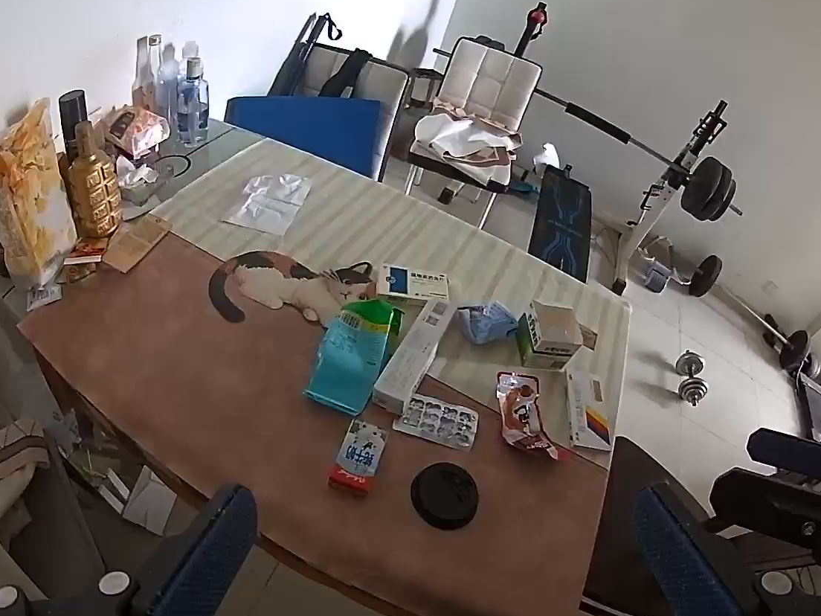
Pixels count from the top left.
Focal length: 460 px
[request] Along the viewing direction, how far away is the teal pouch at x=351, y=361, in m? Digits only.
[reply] 0.601
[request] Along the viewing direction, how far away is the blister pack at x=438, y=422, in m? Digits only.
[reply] 0.619
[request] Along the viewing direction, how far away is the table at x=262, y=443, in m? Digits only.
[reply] 0.529
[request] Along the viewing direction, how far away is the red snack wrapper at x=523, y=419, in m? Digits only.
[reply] 0.655
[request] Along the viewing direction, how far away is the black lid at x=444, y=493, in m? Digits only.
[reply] 0.548
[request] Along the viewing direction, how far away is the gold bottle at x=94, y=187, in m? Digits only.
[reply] 0.546
